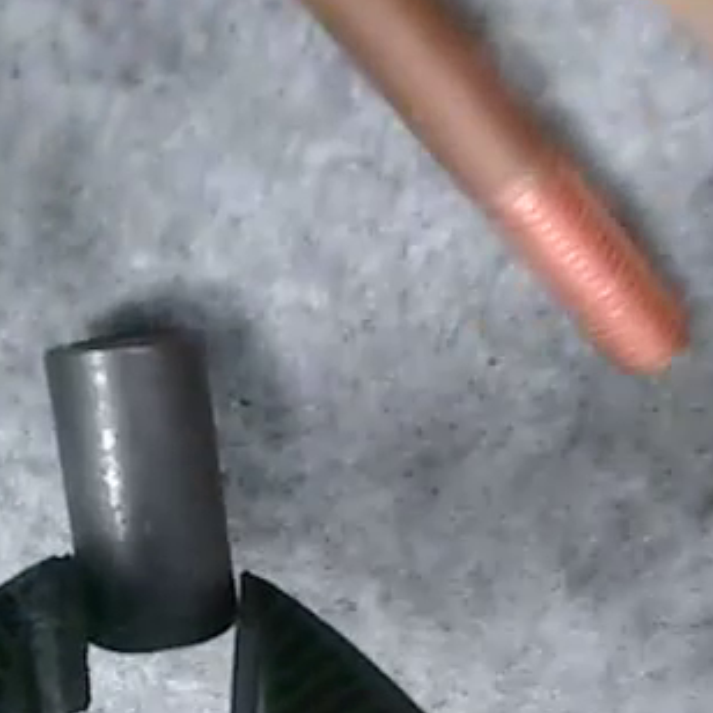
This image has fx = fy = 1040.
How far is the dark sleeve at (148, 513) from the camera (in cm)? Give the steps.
Actual size ≈ 3.4 cm
Edge pixels: (121, 337), (169, 646)
Size in the image = √((169 − 121)² + (646 − 337)²) = 313 px
Distance = focal length × actual size ÷ size in the image = 1040 × 3.4 ÷ 313 = 11.3 cm
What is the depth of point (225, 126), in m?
0.112
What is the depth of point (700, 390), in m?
0.126
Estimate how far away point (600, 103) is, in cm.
11.0
